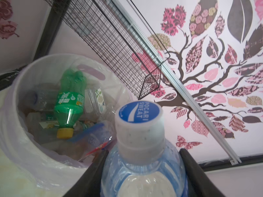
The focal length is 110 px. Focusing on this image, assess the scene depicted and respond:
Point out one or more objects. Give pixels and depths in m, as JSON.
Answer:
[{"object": "green bottle", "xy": [70, 99], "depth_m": 0.276}]

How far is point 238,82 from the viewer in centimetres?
41.4

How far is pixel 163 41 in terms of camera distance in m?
0.403

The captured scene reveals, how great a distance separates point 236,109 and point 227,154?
1.346 feet

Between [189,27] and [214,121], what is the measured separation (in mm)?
482

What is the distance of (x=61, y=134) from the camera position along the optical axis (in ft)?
0.858

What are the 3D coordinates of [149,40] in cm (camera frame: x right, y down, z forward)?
(7.3, -21.1, 41.3)

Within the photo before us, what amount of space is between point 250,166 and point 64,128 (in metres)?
1.022

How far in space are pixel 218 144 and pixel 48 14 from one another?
1.065 meters

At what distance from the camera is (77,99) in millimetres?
287

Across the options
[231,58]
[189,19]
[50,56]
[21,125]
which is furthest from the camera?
[231,58]

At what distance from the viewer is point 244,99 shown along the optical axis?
0.450 meters

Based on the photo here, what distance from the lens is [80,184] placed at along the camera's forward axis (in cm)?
6.0

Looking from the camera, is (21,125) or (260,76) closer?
(21,125)

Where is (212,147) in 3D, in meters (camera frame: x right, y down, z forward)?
(0.555, 0.314, 0.709)

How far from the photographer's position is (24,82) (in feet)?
0.691

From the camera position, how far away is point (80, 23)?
1.427ft

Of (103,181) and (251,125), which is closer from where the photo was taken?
(103,181)
